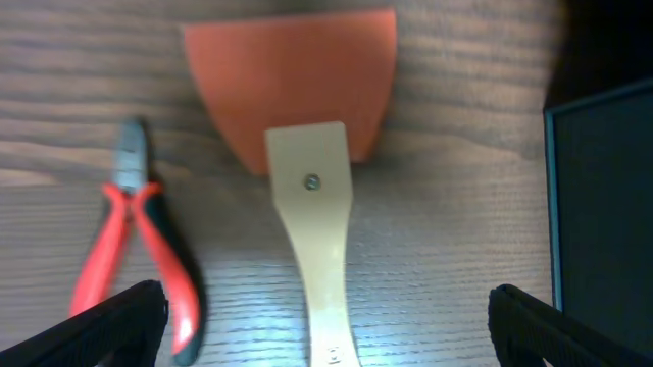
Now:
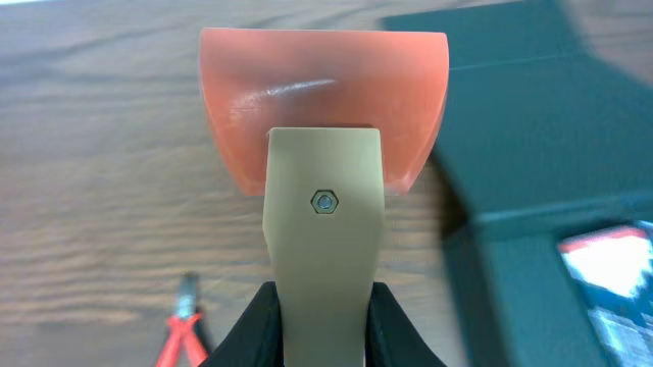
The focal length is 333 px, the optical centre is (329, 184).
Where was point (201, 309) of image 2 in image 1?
[159, 177]
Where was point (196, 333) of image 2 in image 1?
[154, 215]
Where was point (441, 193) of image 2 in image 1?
[567, 25]
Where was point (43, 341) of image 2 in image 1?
out of view
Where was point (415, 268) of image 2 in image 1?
[508, 142]
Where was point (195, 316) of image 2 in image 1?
[149, 188]
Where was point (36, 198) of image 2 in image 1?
out of view
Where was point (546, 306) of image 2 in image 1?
out of view
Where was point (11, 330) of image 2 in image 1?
out of view
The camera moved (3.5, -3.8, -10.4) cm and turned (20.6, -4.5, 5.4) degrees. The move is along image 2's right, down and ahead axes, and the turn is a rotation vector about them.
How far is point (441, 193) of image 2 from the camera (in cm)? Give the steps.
Match in image 1: (567, 25)
Lens distortion: small
Without the rotation = (567, 25) rotated by (-20.6, 4.5, -5.4) degrees = (570, 130)
Parallax in x = 570 - 441 = 129 px
Pixels from centre = 570 - 329 = 241 px
Depth = (focal length · move right - pixels from centre · move ahead) / parallax = (333 · 3.5 - 241 · (-10.4)) / 129 = (1165.5 - (-2506.4)) / 129 = 3671.9 / 129 = 28.5 cm
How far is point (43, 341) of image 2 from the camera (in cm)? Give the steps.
Match in image 1: out of view, so can't triangulate
Depth ≈ 24.5 cm
